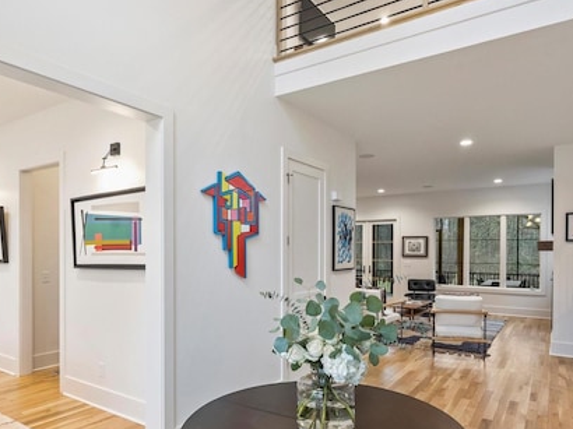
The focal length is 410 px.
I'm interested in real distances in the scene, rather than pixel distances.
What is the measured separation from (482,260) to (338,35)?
7.67 metres

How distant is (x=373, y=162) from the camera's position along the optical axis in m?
6.74

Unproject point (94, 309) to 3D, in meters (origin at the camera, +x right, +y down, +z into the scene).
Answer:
(-1.70, 0.86, 3.60)

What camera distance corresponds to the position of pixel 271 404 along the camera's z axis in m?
1.62

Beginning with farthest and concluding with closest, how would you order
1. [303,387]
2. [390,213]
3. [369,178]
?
[390,213], [369,178], [303,387]

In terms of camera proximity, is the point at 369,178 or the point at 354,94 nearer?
the point at 354,94

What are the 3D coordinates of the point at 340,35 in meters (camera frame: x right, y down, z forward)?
(0.45, -1.48, 3.59)

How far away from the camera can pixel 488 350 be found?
5553 mm

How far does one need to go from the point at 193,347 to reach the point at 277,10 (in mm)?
3033

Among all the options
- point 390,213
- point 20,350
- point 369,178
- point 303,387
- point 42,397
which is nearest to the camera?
point 303,387

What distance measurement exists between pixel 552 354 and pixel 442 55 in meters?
4.37

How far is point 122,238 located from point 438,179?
6694 mm

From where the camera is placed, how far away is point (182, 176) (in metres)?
2.88

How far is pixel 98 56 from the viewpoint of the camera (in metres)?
2.45

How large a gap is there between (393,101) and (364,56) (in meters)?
0.72

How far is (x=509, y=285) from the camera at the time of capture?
9.01m

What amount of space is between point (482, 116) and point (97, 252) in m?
3.99

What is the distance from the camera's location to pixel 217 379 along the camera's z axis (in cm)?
299

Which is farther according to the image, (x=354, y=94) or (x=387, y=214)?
(x=387, y=214)

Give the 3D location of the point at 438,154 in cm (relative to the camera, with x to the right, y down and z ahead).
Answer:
(224, -86, 613)

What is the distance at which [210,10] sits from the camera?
10.6 feet

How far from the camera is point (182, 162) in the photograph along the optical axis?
9.50 ft

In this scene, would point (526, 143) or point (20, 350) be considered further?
point (526, 143)
